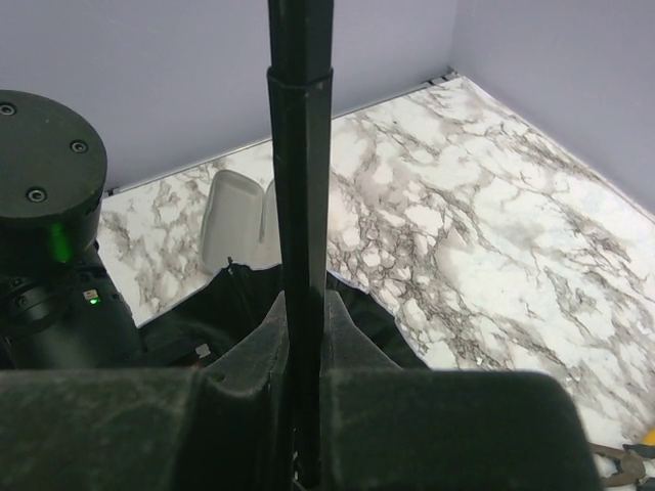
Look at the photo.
Operator: What's the camera's distance to pixel [265, 130]?
Robot: 718 mm.
Operator: How far from the camera would you say pixel [29, 289] is?
Robot: 187 mm.
Operator: pixel [366, 280] vs pixel [244, 128], which is further away
Robot: Pixel [244, 128].
Operator: Is pixel [202, 191] more than 300 mm from where the picture was taken? Answer yes or no.
Robot: Yes.
